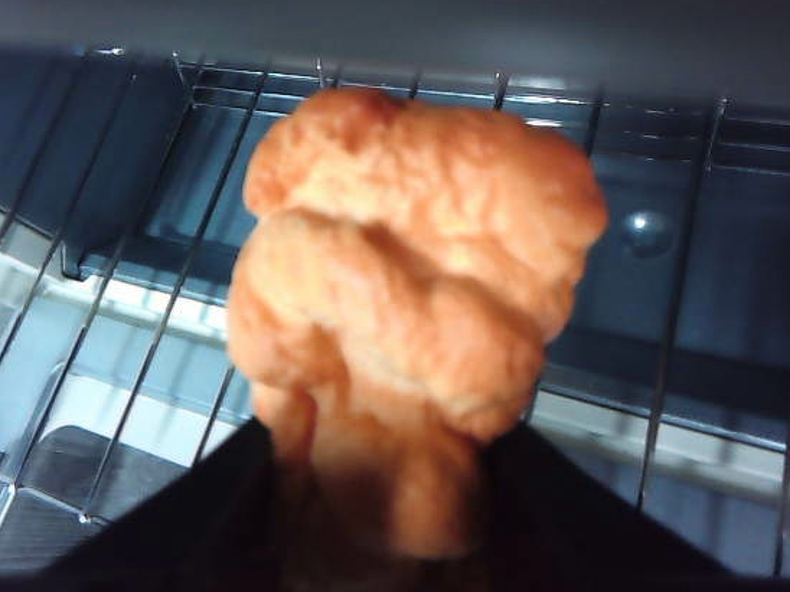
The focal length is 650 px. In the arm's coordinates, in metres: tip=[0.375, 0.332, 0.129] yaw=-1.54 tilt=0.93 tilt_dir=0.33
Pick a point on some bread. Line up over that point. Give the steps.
Bread: at (411, 264)
Where the gripper would land: (384, 400)
Error right in the image ≈ 0.020 m
Error up in the image ≈ 0.004 m
Image right, in the arm's axes = (cos(yaw), sin(yaw)) = (cos(-1.54), sin(-1.54)) = (0.031, -1.000)
Image up, in the arm's axes = (-sin(yaw), cos(yaw)) = (1.000, 0.031)
Move = error right × image right + error up × image up = 0.020 × (0.031, -1.000) + 0.004 × (1.000, 0.031) = (0.005, -0.020) m
New position = tip + move = (0.375, 0.332) + (0.005, -0.020) = (0.380, 0.312) m
Distance to move = √(0.005² + (-0.020)²) = 0.021 m
Lined up before moving (within 0.02 m)? 0.021 ≥ 0.02, so no
